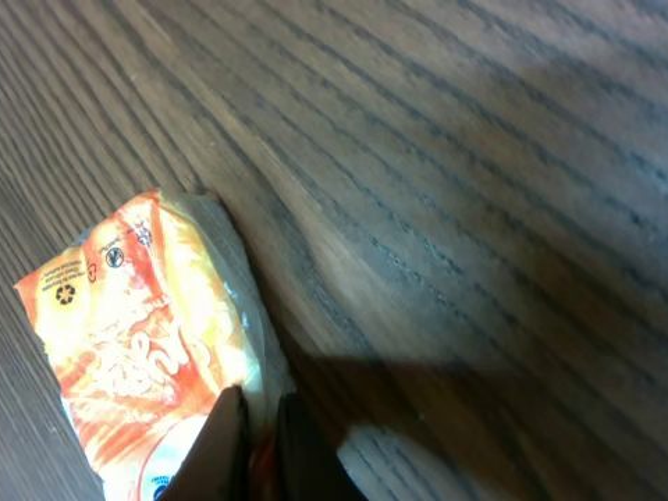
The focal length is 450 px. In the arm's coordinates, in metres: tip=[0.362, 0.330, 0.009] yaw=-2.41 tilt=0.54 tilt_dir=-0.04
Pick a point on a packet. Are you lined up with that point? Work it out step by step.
Packet: pixel (148, 317)
Where the gripper would land: (274, 414)
Gap right in the image ≈ -0.027 m
Gap up in the image ≈ 0.019 m
Image right, in the arm's axes = (cos(yaw), sin(yaw)) = (cos(-2.41), sin(-2.41)) = (-0.744, -0.668)
Image up, in the arm's axes = (-sin(yaw), cos(yaw)) = (0.668, -0.744)
Move = gap right · image right + gap up · image up = -0.027 · (-0.744, -0.668) + 0.019 · (0.668, -0.744) = (0.033, 0.004) m
Goal = tip + move = (0.362, 0.330) + (0.033, 0.004) = (0.395, 0.334) m
Length of the move = √(0.033² + 0.004²) = 0.033 m
Lined up (within 0.02 m)? 0.033 ≥ 0.02, so no
